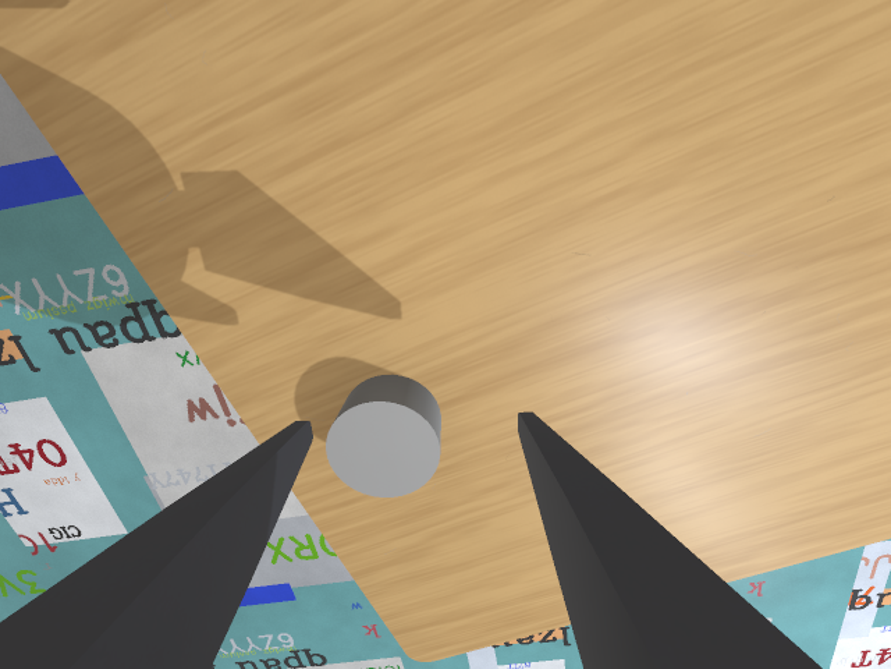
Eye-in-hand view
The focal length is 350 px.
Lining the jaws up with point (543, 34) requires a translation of 47 mm right and 129 mm up.
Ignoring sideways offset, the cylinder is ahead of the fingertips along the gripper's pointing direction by 31 mm.
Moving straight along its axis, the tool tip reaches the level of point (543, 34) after 56 mm.
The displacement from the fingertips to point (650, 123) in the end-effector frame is 91 mm right, 100 mm up and 56 mm forward.
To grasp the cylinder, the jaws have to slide left.
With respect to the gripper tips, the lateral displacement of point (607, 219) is 80 mm right.
